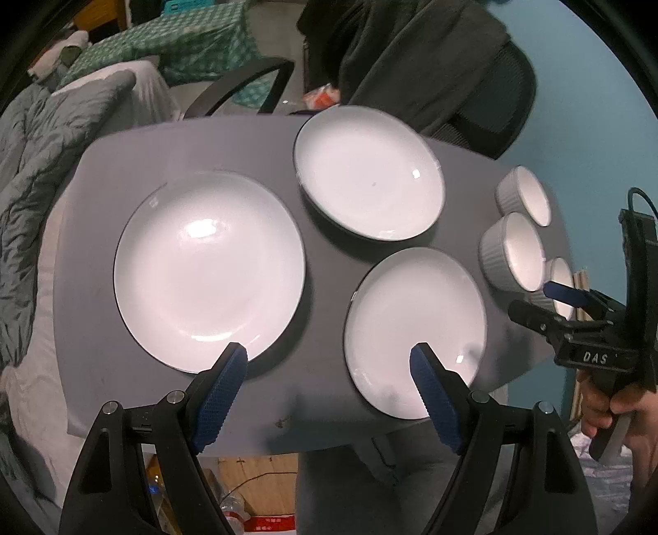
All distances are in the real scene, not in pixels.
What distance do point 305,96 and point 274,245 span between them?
1044mm

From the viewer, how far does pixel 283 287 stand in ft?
0.67

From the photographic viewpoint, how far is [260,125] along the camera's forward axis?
0.25 m

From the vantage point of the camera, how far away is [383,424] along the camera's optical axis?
0.734 ft

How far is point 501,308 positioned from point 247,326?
323mm

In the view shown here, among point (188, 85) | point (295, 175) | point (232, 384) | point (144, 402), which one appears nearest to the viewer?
point (232, 384)

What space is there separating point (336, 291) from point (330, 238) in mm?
51

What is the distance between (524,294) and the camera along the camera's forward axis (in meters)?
0.31

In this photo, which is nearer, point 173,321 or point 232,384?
point 232,384

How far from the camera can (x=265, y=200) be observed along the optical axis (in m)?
0.20

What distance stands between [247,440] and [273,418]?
3.5 centimetres

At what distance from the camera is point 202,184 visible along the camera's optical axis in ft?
0.64

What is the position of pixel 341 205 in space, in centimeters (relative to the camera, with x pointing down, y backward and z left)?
(-7.1, -24.1, -1.4)

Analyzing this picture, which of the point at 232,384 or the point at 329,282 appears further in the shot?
the point at 329,282

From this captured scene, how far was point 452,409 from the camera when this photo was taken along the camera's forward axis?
68mm

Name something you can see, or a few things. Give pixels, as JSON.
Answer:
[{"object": "grey worktop", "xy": [123, 164]}]

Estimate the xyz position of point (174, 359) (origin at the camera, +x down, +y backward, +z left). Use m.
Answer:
(0.064, -0.164, 0.120)

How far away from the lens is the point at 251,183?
200mm
